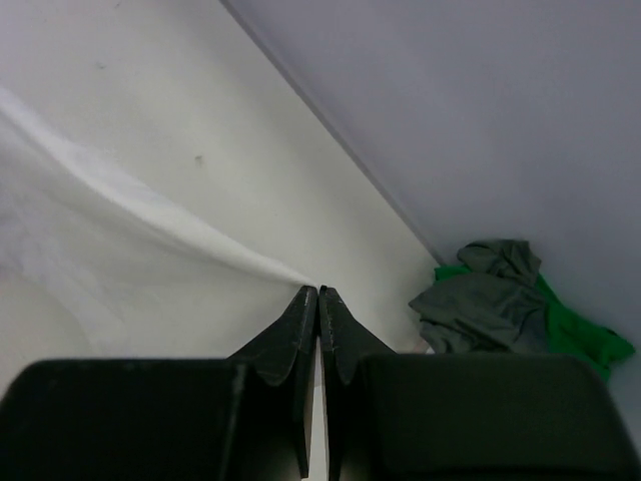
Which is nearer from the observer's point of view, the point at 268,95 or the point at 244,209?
the point at 244,209

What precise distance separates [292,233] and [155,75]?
0.326 m

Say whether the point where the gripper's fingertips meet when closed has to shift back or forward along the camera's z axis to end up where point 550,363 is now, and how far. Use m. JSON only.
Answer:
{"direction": "back", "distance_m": 0.115}

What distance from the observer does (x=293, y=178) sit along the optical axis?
0.667 m

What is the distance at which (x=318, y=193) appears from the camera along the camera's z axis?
68.0 centimetres

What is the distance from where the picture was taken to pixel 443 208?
2.382 feet

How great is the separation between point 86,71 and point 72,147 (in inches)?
5.15

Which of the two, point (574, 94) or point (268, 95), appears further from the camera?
point (268, 95)

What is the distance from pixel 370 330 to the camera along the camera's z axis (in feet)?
2.050

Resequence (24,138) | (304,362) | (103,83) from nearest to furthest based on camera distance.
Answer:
(304,362) < (24,138) < (103,83)

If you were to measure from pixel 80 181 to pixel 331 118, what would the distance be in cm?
45.2

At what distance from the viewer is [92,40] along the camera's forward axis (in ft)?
1.903

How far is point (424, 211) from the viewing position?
2.472 ft

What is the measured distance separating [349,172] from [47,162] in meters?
0.468

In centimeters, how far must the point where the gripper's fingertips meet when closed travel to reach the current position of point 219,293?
40.5

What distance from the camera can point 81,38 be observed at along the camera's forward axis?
573 millimetres

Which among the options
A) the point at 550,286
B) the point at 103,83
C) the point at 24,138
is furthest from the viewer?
the point at 550,286

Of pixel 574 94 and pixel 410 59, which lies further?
pixel 410 59

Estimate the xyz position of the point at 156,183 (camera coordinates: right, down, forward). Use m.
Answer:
(-0.222, -0.076, 0.545)

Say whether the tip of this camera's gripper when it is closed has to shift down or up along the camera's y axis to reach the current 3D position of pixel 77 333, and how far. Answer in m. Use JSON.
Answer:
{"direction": "down", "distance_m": 0.084}

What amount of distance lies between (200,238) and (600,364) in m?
0.655

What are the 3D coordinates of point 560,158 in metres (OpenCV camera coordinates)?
(0.349, -0.115, 0.560)

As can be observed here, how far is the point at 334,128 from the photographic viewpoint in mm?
761

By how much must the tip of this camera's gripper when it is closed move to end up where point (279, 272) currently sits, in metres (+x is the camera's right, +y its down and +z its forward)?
(-0.054, 0.028, 0.428)

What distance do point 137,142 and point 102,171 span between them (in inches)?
2.70

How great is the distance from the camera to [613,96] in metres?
0.487

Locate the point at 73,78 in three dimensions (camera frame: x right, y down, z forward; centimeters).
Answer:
(-34.0, -22.4, 54.4)
